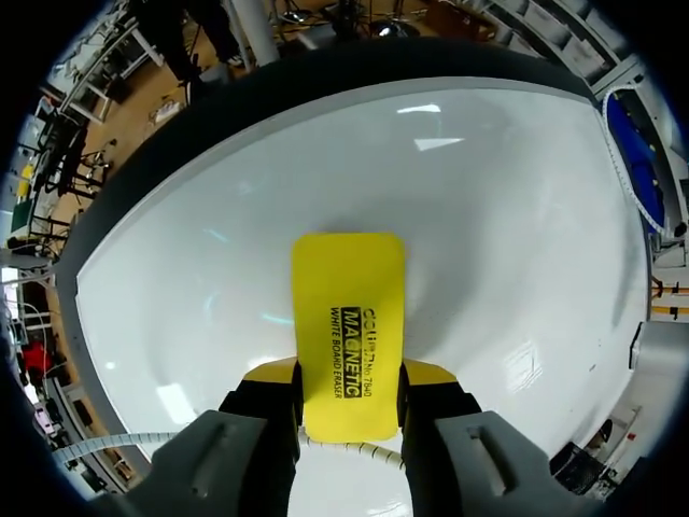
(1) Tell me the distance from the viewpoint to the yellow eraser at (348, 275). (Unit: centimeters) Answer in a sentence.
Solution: The estimated depth of the yellow eraser at (348, 275) from the camera is 9.0 centimeters.
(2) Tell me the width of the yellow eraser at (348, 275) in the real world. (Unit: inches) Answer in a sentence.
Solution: The width of the yellow eraser at (348, 275) is 1.7 inches.
